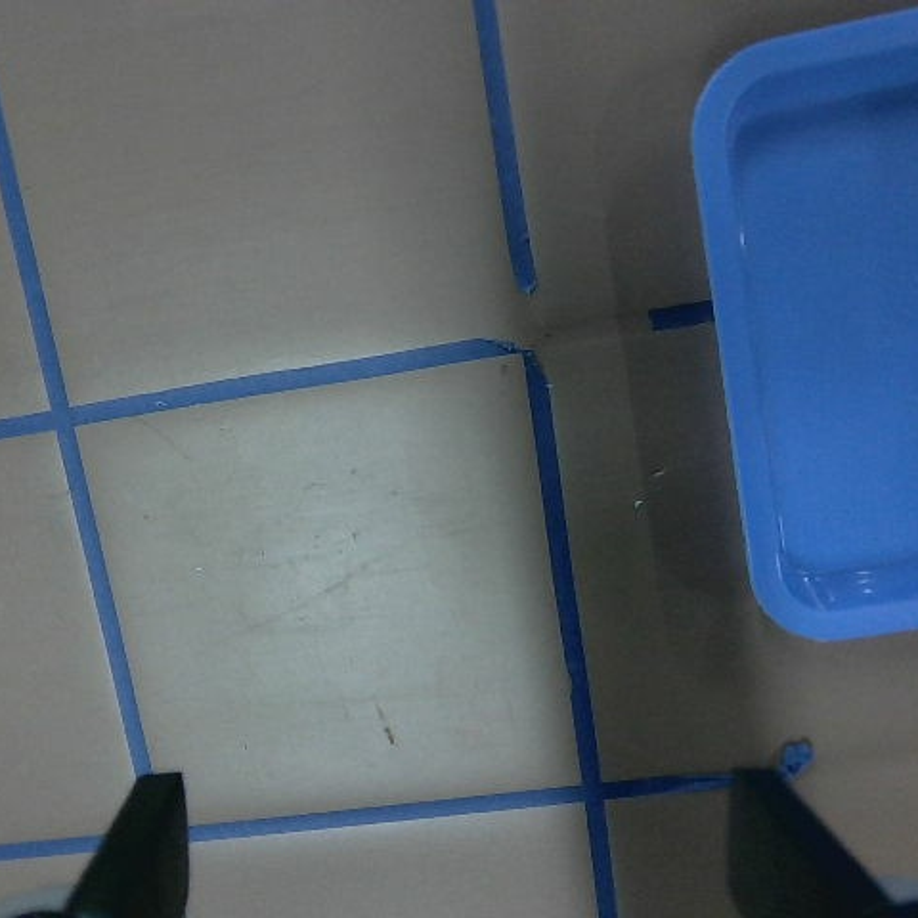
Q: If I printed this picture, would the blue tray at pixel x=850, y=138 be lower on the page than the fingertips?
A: no
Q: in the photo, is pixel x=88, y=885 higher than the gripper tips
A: no
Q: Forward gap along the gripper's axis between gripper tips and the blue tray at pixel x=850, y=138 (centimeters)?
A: 26
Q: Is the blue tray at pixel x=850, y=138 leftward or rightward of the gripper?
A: right
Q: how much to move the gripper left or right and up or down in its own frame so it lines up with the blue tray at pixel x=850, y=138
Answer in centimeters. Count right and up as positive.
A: (19, 17)
